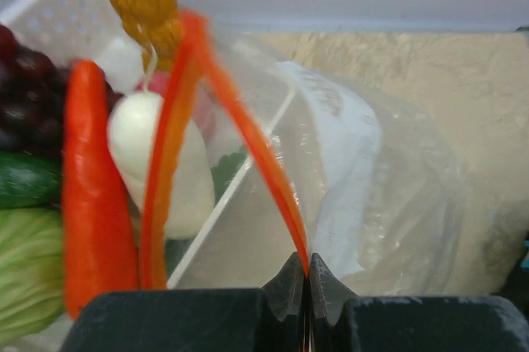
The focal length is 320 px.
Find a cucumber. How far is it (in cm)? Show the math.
Position in the image: (27, 175)
Endpoints: (27, 155), (27, 206)
Size in the image = 206 - 155 = 51 px
Actual size ≈ 3.2 cm
Distance = focal length × actual size / size in the image = 320 × 3.2 / 51 = 20.1 cm
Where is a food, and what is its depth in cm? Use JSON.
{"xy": [101, 249], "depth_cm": 20.2}
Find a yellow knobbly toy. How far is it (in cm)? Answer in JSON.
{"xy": [150, 23], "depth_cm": 24.1}
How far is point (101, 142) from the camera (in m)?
0.20
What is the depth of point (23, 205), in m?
0.20
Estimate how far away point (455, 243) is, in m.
0.35
